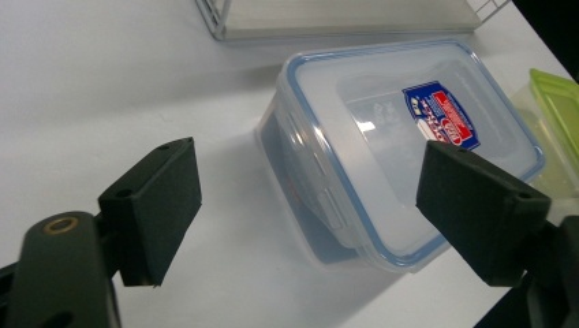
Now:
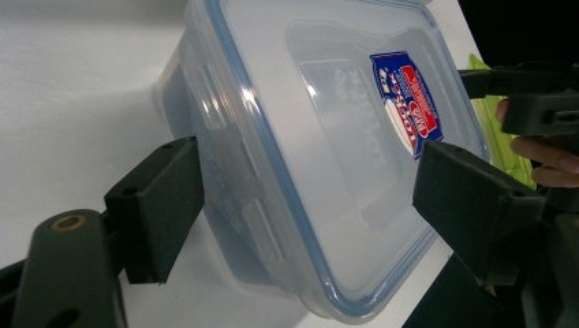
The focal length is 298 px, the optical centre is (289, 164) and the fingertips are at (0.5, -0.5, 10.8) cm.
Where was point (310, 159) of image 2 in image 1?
[360, 164]
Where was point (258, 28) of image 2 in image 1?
[321, 86]
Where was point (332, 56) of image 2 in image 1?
[370, 94]
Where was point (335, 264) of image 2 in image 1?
[382, 232]
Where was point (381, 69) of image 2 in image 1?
[413, 97]
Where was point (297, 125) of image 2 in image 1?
[349, 143]
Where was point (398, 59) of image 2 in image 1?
[429, 88]
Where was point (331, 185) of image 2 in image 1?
[376, 179]
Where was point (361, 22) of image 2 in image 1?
[395, 67]
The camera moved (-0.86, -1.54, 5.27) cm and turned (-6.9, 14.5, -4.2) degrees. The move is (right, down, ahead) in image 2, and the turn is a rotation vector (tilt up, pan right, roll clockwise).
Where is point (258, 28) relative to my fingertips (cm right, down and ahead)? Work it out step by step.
Same point in image 1: (321, 86)
Lens distortion: small
Without the rotation = (321, 86) rotated by (6.9, -14.5, 4.2) degrees = (252, 46)
Shift in y = 46 − 28 = 18 px
Pixels from centre = 46 − 164 = -118 px
Depth = (focal length × move down − pixels from centre × move ahead) ÷ shift = (298 × (-1.54) − (-118) × 5.27) ÷ 18 = (-458.92 − (-621.86)) ÷ 18 = 162.94 ÷ 18 = 9.1 cm
Right of the camera = (x − centre x) × depth ÷ focal length = (258 − 289) × 9.1 ÷ 298 = -0.9 cm
Down from the camera = (y − centre y) × depth ÷ focal length = (28 − 164) × 9.1 ÷ 298 = -4.2 cm
From the fingertips = (right, down, depth) − fingertips = (-0.9, -4.2, 9.1) − (0.5, -0.5, 10.8) = (-1.4, -3.7, -1.7) cm
Between the fingers? no
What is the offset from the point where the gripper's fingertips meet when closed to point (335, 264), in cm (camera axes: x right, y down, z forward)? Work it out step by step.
Same point in image 1: (382, 232)
Lens distortion: small
Without the rotation = (382, 232) rotated by (6.9, -14.5, 4.2) degrees = (299, 196)
Shift in y = 196 − 264 = -68 px
Pixels from centre = 196 − 164 = 32 px
Depth = (focal length × move down − pixels from centre × move ahead) ÷ shift = (298 × (-1.54) − 32 × 5.27) ÷ (-68) = (-458.92 − 168.64) ÷ (-68) = -627.56 ÷ (-68) = 9.2 cm
Right of the camera = (x − centre x) × depth ÷ focal length = (335 − 289) × 9.2 ÷ 298 = 1.4 cm
Down from the camera = (y − centre y) × depth ÷ focal length = (264 − 164) × 9.2 ÷ 298 = 3.1 cm
From the fingertips = (right, down, depth) − fingertips = (1.4, 3.1, 9.2) − (0.5, -0.5, 10.8) = (0.9, 3.6, -1.6) cm
Between the fingers? no
